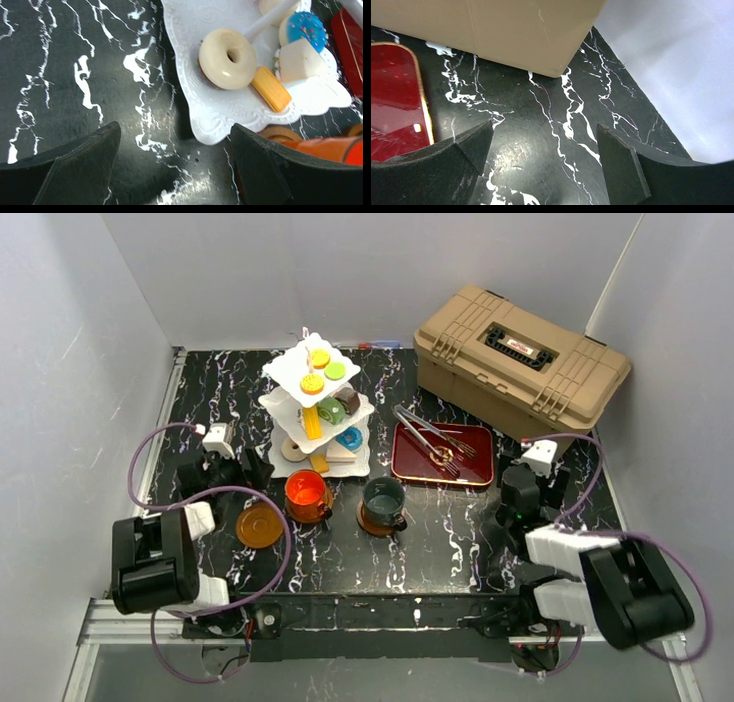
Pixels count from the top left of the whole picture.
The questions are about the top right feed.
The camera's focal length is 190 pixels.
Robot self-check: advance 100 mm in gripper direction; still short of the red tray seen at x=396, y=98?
no
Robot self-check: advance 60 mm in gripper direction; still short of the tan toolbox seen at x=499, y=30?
yes
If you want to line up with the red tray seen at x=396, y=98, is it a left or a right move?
left
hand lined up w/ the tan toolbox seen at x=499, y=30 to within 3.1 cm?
no
